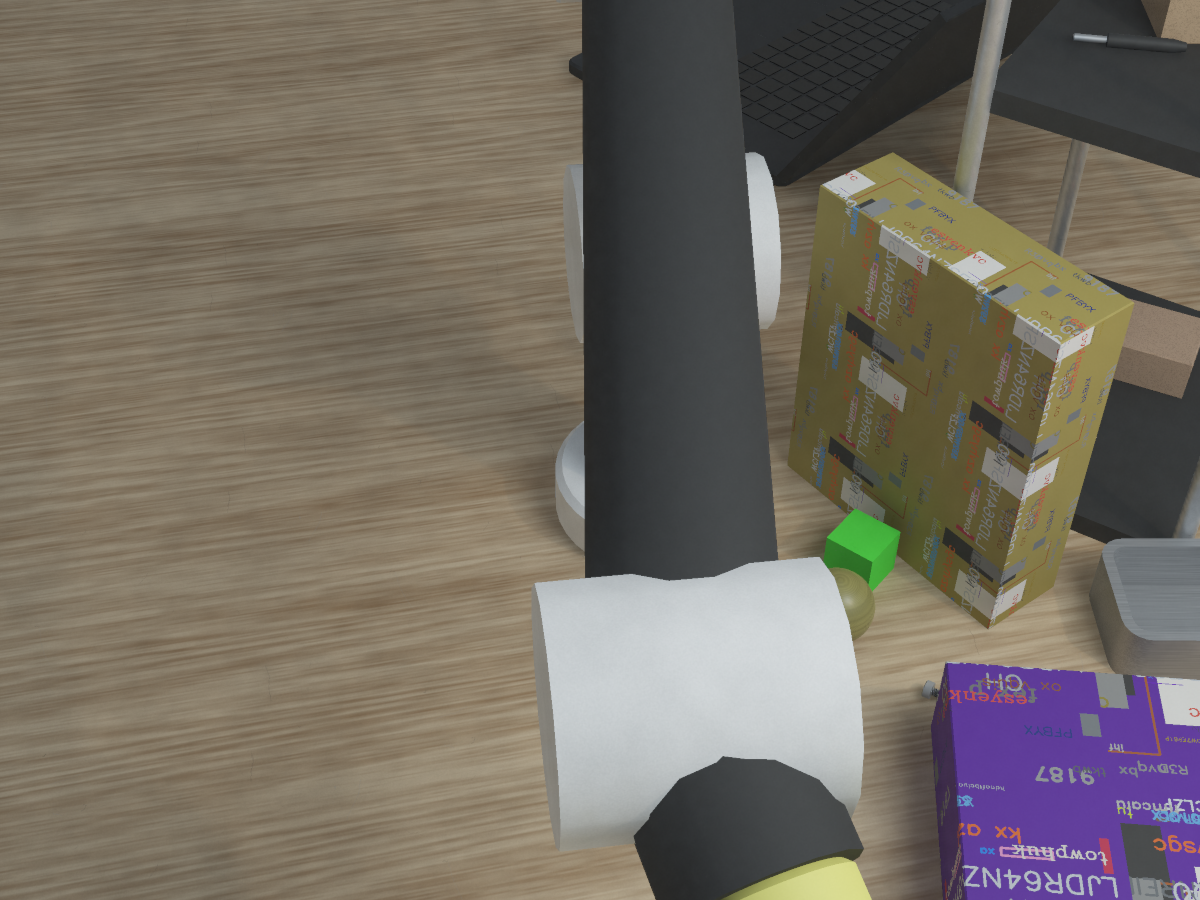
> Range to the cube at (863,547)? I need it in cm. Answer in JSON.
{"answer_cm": 95.0}
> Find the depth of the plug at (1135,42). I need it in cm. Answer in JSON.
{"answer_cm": 88.5}
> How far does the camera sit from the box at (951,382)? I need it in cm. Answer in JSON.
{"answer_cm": 88.0}
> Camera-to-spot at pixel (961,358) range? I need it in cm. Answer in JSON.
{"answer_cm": 86.6}
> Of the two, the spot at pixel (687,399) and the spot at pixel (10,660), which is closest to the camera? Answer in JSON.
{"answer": "spot at pixel (687,399)"}
